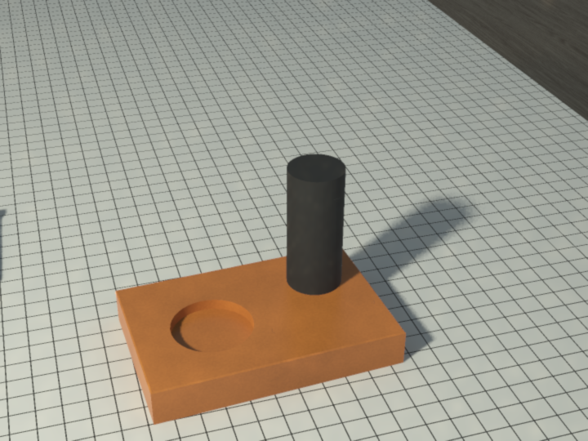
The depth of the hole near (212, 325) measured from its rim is 0.4 cm.
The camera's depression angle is 32 deg.
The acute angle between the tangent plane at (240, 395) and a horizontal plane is 90 deg.
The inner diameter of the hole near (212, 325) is 3.1 cm.
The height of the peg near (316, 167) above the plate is 5.0 cm.
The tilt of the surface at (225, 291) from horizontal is 0 deg.
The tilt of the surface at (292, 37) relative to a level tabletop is 0 deg.
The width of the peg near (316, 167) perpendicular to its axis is 2.2 cm.
